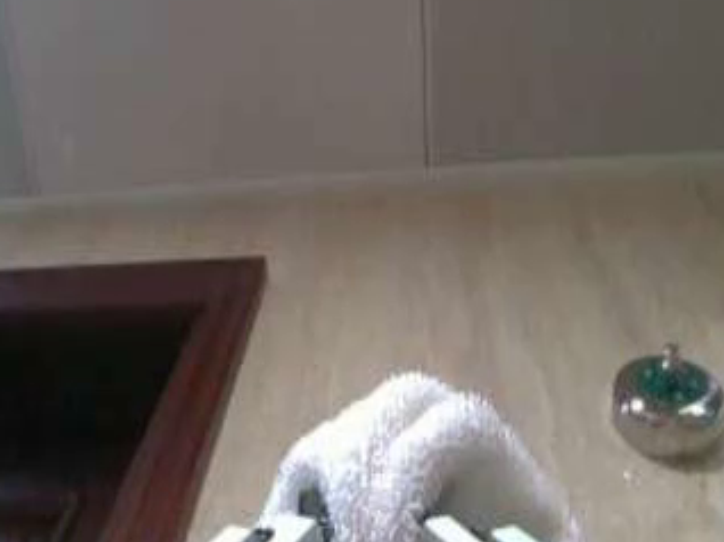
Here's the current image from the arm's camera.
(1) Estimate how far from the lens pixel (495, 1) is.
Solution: 1065mm
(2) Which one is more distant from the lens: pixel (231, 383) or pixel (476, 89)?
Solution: pixel (476, 89)
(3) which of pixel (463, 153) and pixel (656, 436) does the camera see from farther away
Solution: pixel (463, 153)
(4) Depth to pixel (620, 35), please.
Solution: 1070mm
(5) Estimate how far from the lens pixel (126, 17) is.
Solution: 1101mm
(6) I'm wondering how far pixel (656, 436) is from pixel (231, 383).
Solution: 412mm
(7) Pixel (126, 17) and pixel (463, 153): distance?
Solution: 537mm
